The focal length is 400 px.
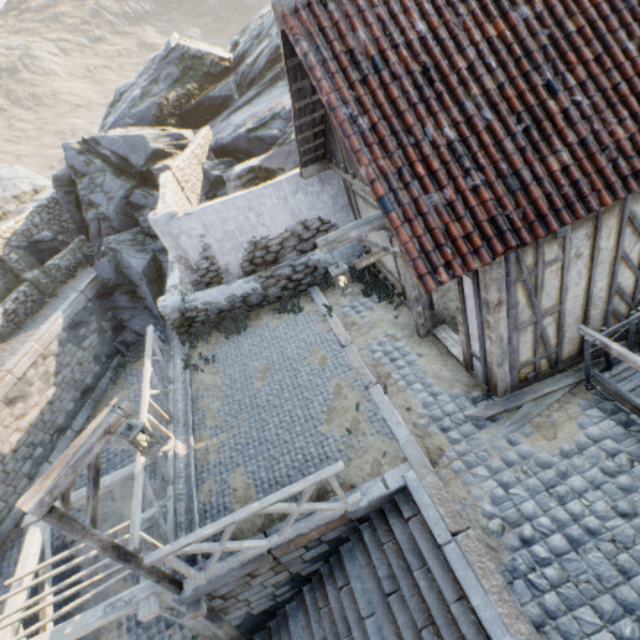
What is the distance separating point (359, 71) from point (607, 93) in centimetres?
315

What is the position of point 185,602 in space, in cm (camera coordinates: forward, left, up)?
(603, 210, -443)

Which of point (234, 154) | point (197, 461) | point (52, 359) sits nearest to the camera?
point (197, 461)

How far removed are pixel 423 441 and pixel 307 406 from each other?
98.6 inches

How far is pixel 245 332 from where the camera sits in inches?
427

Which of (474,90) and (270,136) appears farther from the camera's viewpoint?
(270,136)

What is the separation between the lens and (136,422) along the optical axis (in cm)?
548

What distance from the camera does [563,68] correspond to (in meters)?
5.22

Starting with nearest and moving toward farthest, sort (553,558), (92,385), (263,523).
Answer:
(553,558)
(263,523)
(92,385)

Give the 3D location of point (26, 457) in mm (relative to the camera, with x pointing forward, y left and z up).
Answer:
(13703, 10125, -4789)

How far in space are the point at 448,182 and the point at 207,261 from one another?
7641mm

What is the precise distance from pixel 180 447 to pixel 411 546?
5.06 m

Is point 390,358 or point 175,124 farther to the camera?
point 175,124

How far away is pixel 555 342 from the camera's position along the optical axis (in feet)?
20.6

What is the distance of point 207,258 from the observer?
10965mm

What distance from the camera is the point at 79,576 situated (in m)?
7.04

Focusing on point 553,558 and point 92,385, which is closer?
point 553,558

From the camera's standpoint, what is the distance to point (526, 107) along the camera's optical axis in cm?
513

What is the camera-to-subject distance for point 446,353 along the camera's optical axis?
310 inches

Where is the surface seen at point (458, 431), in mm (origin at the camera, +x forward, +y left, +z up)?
(6476, -2325, -1874)

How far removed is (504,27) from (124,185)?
16.6 m

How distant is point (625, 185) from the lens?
16.1 feet

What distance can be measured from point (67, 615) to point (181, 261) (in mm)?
9512
